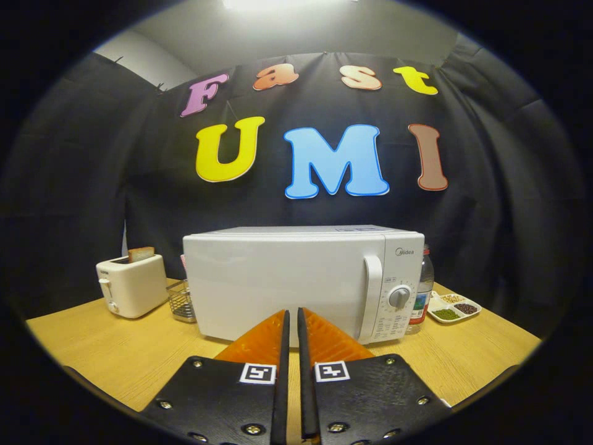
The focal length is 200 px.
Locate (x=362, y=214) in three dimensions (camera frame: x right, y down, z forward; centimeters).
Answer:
(21.0, -3.0, 62.4)

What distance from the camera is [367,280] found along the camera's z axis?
25.4 cm

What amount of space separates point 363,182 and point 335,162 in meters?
0.115

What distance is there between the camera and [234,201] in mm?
692

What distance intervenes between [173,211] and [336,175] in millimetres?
659

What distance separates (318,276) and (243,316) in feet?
0.477

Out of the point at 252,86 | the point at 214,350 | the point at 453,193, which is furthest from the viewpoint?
the point at 252,86

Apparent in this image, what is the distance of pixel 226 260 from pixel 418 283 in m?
0.300

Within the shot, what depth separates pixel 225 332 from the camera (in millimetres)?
291

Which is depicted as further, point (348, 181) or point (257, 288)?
point (348, 181)

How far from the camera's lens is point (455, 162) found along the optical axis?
57.9 centimetres

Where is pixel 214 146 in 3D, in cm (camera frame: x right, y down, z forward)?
(-32.3, -35.3, 71.0)

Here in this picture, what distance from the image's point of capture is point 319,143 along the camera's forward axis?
64.4cm

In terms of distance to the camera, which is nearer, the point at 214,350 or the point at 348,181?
the point at 214,350

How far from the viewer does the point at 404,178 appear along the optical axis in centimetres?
60.4

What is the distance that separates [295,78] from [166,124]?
691mm

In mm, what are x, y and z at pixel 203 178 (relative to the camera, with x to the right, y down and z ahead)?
(-356, -196, 707)

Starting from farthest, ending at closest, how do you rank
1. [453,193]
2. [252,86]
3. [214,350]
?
[252,86] > [453,193] > [214,350]

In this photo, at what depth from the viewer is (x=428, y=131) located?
59.2cm

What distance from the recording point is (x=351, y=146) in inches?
24.60

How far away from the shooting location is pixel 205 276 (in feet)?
0.934

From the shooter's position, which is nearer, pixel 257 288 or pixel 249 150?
pixel 257 288

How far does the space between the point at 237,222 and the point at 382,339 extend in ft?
1.959
